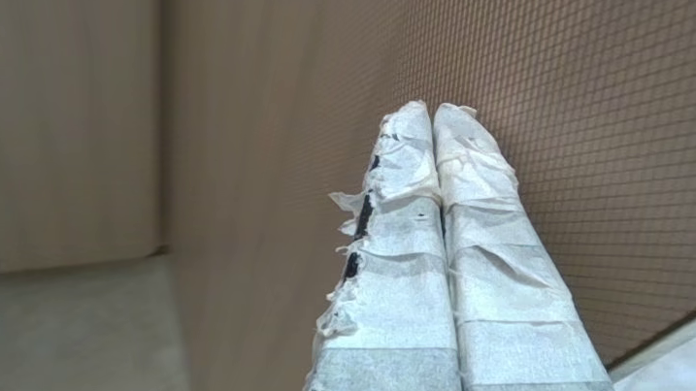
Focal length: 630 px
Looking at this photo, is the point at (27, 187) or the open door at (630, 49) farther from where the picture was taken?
point at (27, 187)
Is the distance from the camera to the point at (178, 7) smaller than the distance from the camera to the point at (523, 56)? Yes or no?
No
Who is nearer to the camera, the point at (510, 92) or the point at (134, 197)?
point at (510, 92)
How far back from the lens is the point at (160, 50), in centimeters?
55.3
